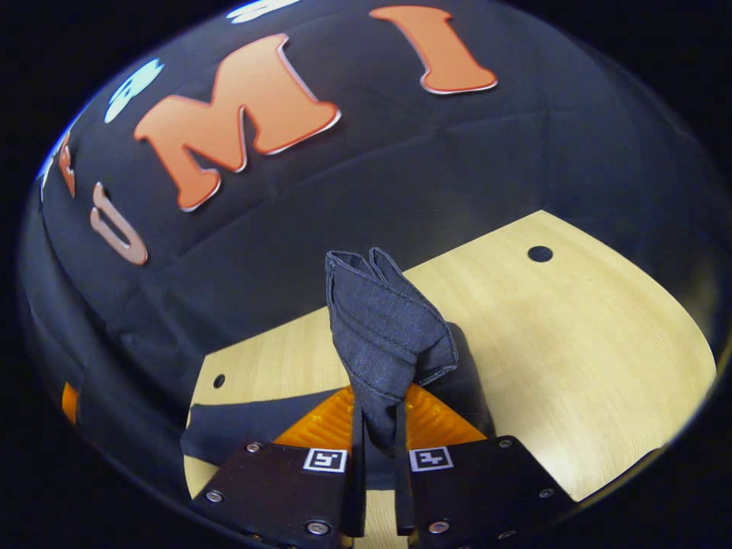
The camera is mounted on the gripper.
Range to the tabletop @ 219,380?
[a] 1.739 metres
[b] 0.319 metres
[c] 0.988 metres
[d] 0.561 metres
d
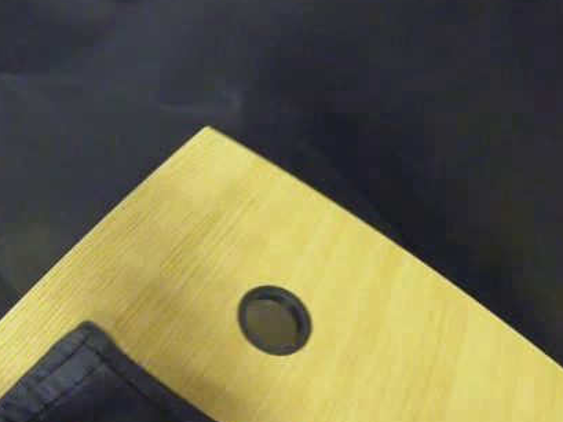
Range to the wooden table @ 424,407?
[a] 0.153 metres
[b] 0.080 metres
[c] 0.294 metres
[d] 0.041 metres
c
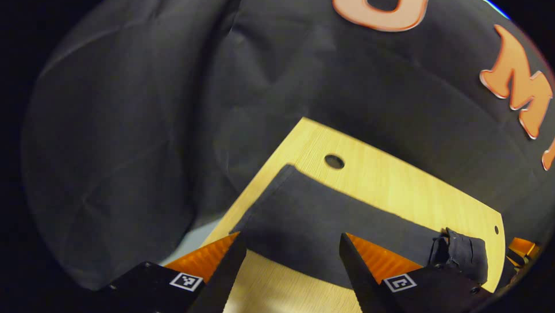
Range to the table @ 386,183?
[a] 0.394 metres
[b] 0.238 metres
a
